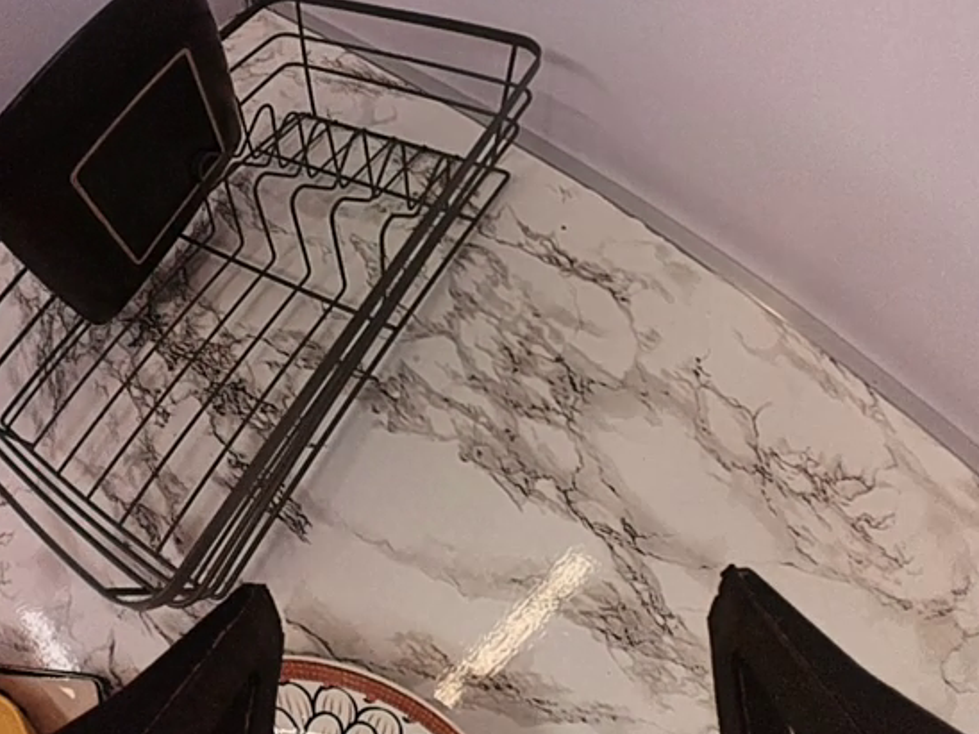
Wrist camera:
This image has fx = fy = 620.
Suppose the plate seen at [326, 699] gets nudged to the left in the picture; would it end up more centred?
no
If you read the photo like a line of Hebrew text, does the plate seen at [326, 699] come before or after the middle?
after
